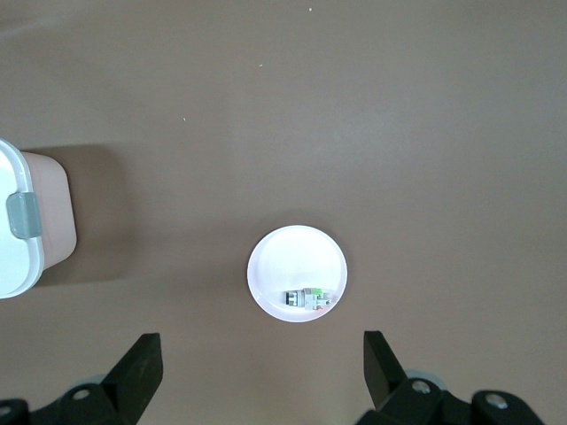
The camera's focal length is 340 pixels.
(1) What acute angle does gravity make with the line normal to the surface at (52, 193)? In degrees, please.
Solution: 78°
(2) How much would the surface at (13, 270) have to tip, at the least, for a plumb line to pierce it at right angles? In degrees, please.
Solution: 1°
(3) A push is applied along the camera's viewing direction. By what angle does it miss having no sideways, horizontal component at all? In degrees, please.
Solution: 7°
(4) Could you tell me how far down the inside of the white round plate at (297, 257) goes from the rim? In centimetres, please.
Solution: 1.4 centimetres
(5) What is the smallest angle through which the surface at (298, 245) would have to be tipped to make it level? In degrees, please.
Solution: 1°
